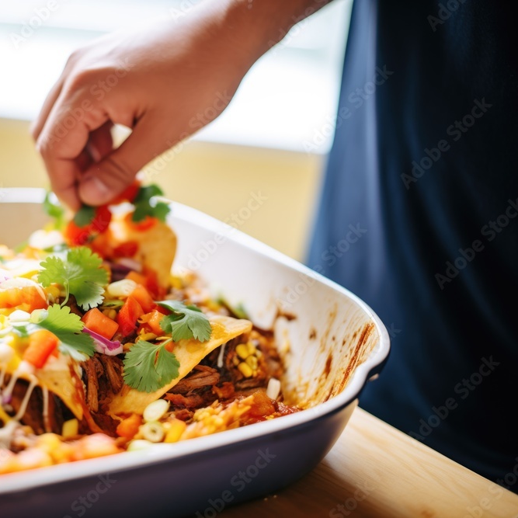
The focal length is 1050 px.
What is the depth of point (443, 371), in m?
0.584
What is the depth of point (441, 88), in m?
0.579
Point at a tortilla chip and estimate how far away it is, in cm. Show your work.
Pixel: (185, 360)
Edge pixels: (111, 413), (246, 320)
Size in the image = sqrt((246 - 111)^2 + (413 - 320)^2) = 164 px
Actual size ≈ 7.7 cm
Distance = focal length * actual size / size in the image = 1050 * 7.7 / 164 = 49.3 cm
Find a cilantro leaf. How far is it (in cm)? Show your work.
Pixel: (77, 276)
Edge pixels: (43, 261), (104, 288)
Size in the image = sqrt((104 - 43)^2 + (288 - 261)^2) = 67 px
Actual size ≈ 3.2 cm
Distance = focal length * actual size / size in the image = 1050 * 3.2 / 67 = 50.1 cm
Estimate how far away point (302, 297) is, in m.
0.535
